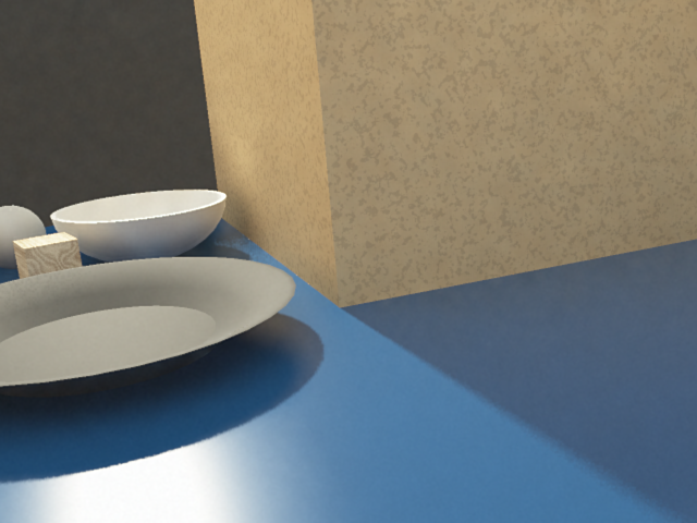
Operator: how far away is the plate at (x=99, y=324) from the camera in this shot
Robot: 40.8 cm
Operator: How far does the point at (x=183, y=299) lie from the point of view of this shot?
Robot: 43.0 cm
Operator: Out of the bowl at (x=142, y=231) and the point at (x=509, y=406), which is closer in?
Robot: The point at (x=509, y=406)
